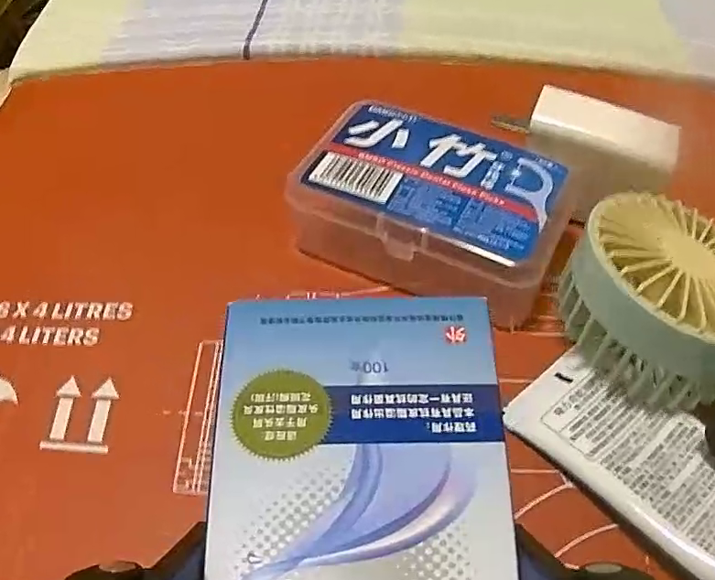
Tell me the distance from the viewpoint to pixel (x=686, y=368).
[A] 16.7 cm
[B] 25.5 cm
A
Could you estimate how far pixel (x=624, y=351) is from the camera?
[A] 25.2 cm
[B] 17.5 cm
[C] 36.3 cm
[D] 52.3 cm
B
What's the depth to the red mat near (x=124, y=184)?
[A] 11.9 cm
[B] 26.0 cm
B
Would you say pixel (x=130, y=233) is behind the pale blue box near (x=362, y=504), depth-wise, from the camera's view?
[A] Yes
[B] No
A
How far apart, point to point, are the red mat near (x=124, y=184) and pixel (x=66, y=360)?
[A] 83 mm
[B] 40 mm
A
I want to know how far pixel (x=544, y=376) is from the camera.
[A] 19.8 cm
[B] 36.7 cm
A
